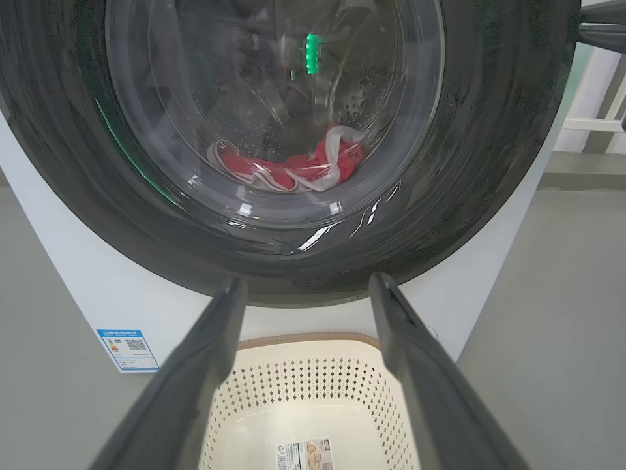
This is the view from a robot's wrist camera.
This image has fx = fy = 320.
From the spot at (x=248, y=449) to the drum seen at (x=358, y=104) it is 475 millimeters.
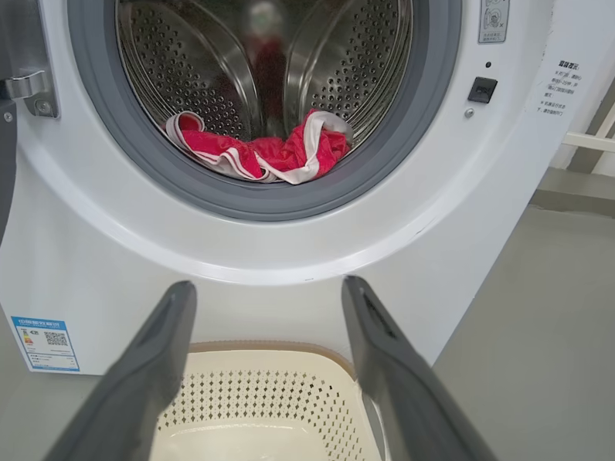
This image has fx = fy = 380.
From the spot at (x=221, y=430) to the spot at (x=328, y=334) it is 189 millimeters.
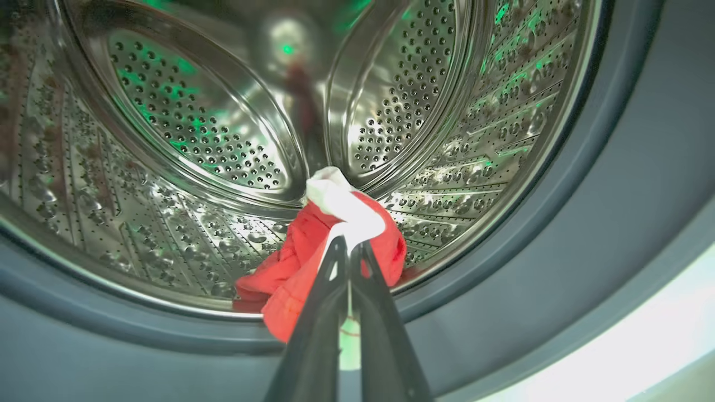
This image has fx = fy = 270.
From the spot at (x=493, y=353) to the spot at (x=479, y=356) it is 8 millimeters.
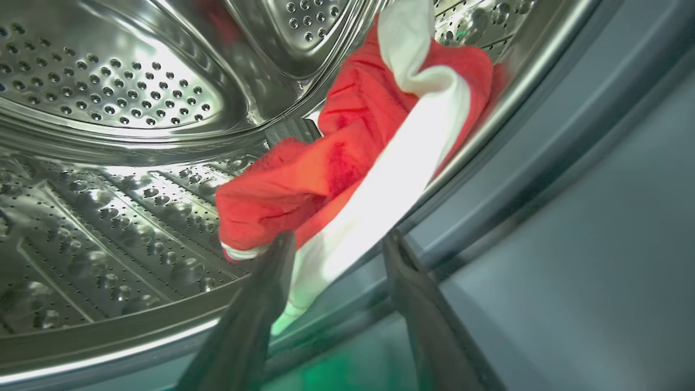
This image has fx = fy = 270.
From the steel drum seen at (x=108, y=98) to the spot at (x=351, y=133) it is 321 millimeters.
